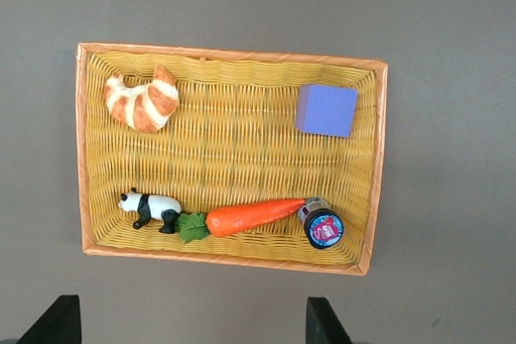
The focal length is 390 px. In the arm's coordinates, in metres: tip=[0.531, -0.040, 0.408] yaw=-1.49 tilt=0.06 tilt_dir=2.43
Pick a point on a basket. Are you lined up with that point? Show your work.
Basket: pixel (230, 148)
Where the gripper would land: (222, 181)
Gap right in the image ≈ 0.013 m
Gap up in the image ≈ 0.048 m
Image right, in the arm's axes = (cos(yaw), sin(yaw)) = (cos(-1.49), sin(-1.49)) = (0.081, -0.997)
Image up, in the arm's axes = (-sin(yaw), cos(yaw)) = (0.997, 0.081)
Move = gap right × image right + gap up × image up = 0.013 × (0.081, -0.997) + 0.048 × (0.997, 0.081) = (0.049, -0.009) m
Target = tip + move = (0.531, -0.040) + (0.049, -0.009) = (0.580, -0.049) m
Distance to move = √(0.049² + (-0.009)²) = 0.050 m
Lined up (within 0.02 m)? 0.050 ≥ 0.02, so no
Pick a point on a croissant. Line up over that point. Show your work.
Croissant: pixel (145, 106)
Where the gripper would land: (222, 181)
Gap right in the image ≈ -0.100 m
Gap up in the image ≈ 0.108 m
Image right, in the arm's axes = (cos(yaw), sin(yaw)) = (cos(-1.49), sin(-1.49)) = (0.081, -0.997)
Image up, in the arm's axes = (-sin(yaw), cos(yaw)) = (0.997, 0.081)
Move = gap right × image right + gap up × image up = -0.100 × (0.081, -0.997) + 0.108 × (0.997, 0.081) = (0.100, 0.108) m
Target = tip + move = (0.531, -0.040) + (0.100, 0.108) = (0.631, 0.068) m
Distance to move = √(0.100² + 0.108²) = 0.147 m
Lined up before moving (within 0.02 m)? 0.147 ≥ 0.02, so no
